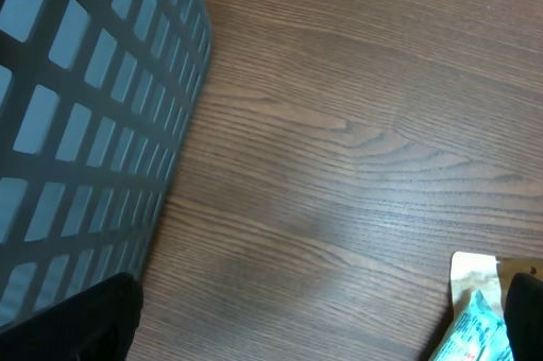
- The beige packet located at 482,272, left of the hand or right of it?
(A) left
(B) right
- (B) right
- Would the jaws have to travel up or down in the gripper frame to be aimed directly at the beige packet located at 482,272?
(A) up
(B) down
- (B) down
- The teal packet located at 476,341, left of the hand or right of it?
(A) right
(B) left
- (A) right
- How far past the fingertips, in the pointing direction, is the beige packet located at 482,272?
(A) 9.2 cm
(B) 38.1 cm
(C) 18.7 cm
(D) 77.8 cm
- (C) 18.7 cm
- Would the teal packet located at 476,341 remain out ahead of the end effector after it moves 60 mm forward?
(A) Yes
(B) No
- (A) Yes
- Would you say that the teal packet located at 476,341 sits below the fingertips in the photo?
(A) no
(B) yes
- (B) yes
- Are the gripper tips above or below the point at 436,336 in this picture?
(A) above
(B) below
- (A) above
